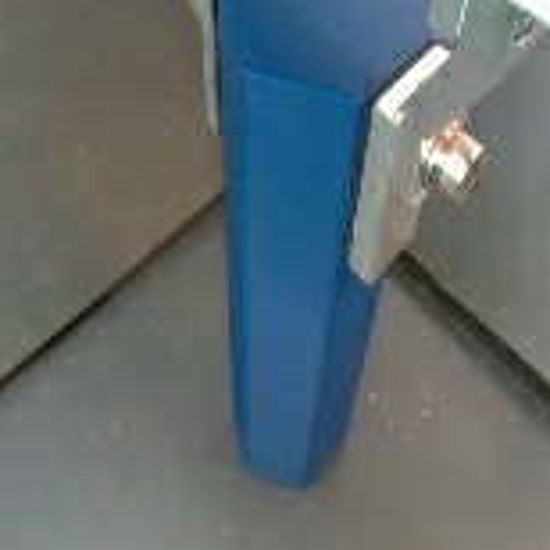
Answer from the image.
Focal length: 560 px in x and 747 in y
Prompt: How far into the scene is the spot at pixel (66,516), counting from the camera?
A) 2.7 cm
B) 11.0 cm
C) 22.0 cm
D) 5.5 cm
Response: C) 22.0 cm

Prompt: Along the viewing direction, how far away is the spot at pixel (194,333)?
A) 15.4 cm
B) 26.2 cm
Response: B) 26.2 cm

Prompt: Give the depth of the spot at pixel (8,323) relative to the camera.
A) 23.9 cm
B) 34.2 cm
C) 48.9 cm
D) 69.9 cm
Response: A) 23.9 cm

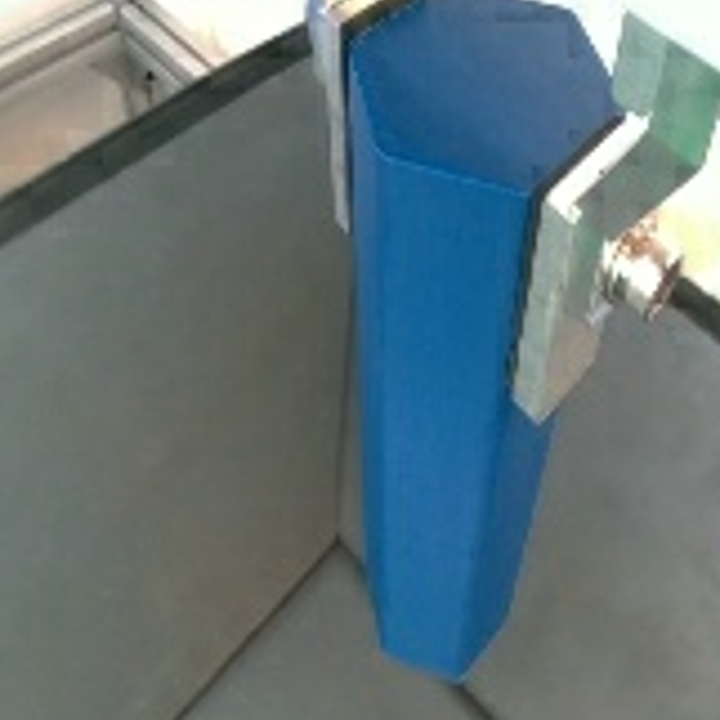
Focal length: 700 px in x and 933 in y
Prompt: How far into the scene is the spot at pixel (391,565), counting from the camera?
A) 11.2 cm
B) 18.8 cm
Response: B) 18.8 cm

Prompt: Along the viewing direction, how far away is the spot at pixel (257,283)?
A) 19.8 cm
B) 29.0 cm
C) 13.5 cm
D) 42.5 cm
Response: D) 42.5 cm

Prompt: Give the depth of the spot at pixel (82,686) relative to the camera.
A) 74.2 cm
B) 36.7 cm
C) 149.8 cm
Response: B) 36.7 cm

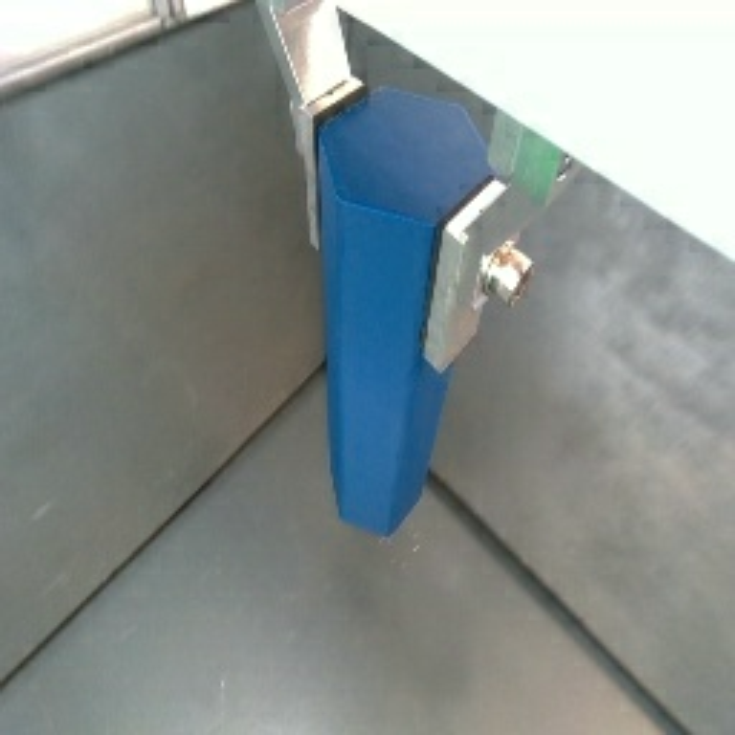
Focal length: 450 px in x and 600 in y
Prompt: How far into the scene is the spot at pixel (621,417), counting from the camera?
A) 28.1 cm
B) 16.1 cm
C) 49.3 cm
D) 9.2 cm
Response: A) 28.1 cm

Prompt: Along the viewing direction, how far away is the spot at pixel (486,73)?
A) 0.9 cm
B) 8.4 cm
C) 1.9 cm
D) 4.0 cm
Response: B) 8.4 cm

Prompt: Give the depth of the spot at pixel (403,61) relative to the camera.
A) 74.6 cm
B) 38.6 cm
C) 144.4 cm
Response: B) 38.6 cm

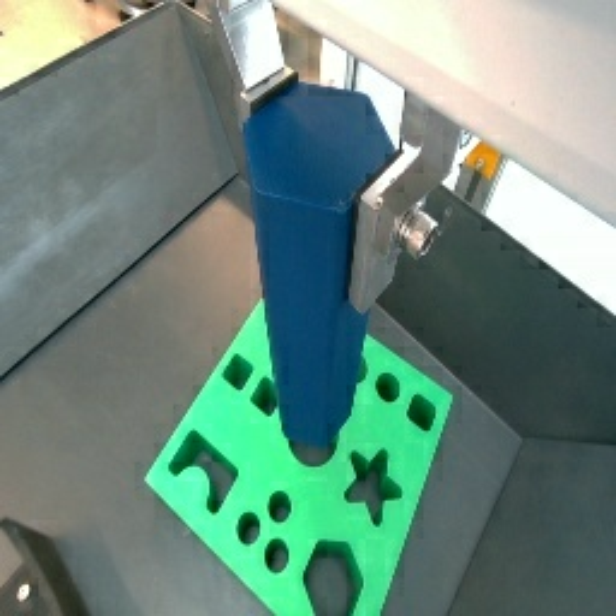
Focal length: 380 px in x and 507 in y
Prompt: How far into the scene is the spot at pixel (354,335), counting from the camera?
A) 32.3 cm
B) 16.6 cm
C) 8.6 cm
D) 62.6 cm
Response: B) 16.6 cm

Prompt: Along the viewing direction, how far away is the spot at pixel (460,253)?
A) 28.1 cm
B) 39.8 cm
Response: B) 39.8 cm

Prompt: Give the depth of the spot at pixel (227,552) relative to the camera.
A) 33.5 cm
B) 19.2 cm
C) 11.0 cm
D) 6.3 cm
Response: A) 33.5 cm

